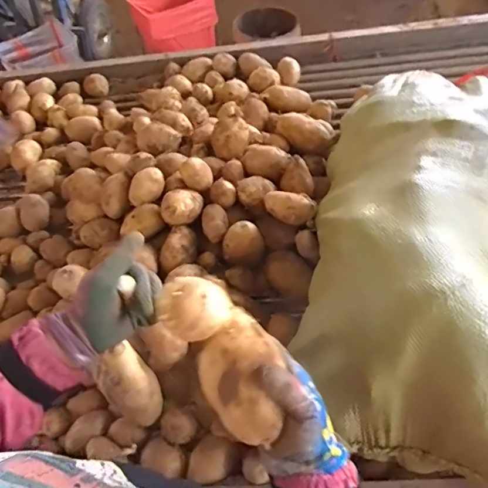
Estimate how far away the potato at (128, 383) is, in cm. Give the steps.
Edges: (102, 354), (157, 420)
Real span ≈ 11.9 cm
Span in the image = sqrt((157 - 102)^2 + (420 - 354)^2) = 86 px
Focal length ≈ 440 px
Distance from the camera = focal length * real span / span in the image = 440 * 11.9 / 86 = 60.9 cm
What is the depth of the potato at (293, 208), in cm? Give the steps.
Edges: (264, 203), (316, 210)
Real span ≈ 8.8 cm
Span in the image = sqrt((316 - 264)^2 + (210 - 203)^2) = 52 px
Distance from the camera = focal length * real span / span in the image = 440 * 8.8 / 52 = 74.5 cm
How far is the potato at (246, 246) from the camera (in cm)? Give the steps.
Edges: (243, 220), (243, 265)
Real span ≈ 7.3 cm
Span in the image = 265 - 220 = 45 px
Distance from the camera = focal length * real span / span in the image = 440 * 7.3 / 45 = 71.4 cm
